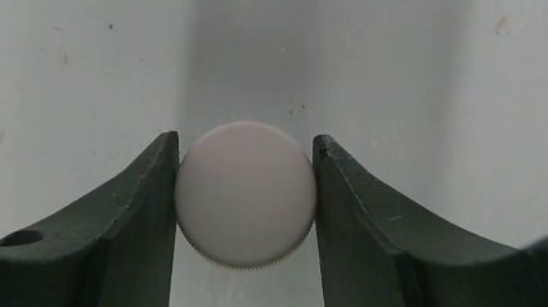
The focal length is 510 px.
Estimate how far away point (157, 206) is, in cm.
11.0
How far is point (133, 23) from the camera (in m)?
0.179
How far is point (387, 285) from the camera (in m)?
0.070
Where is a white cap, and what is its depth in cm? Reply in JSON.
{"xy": [247, 190], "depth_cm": 13.5}
